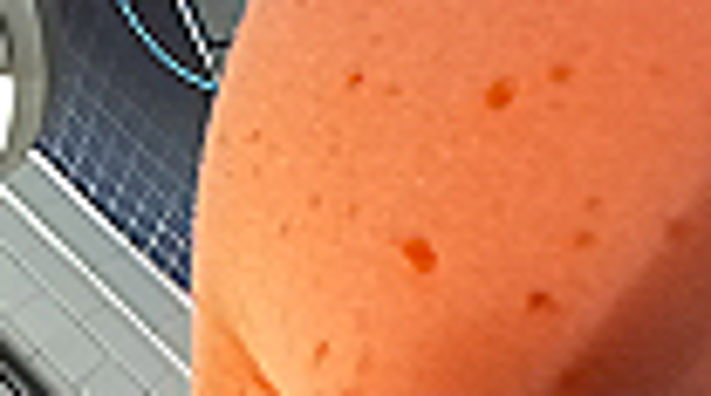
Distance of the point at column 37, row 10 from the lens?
~45.4 centimetres
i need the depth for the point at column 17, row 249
~94.5 centimetres
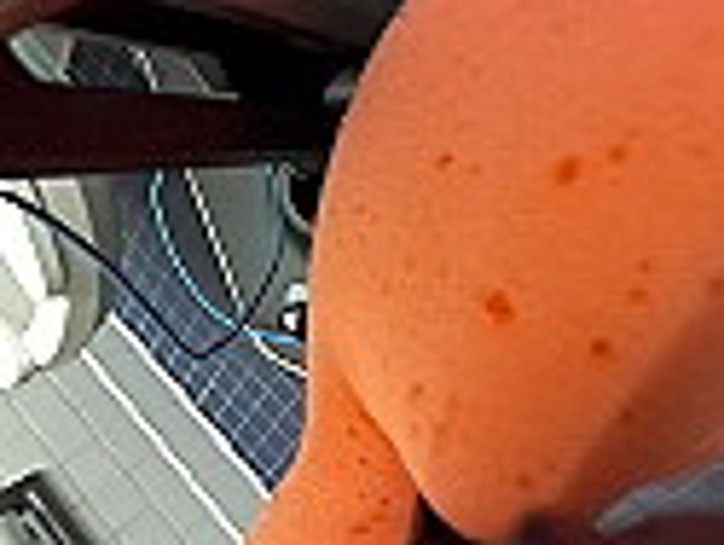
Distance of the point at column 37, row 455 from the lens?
~89.5 centimetres
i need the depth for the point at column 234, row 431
~100.7 centimetres
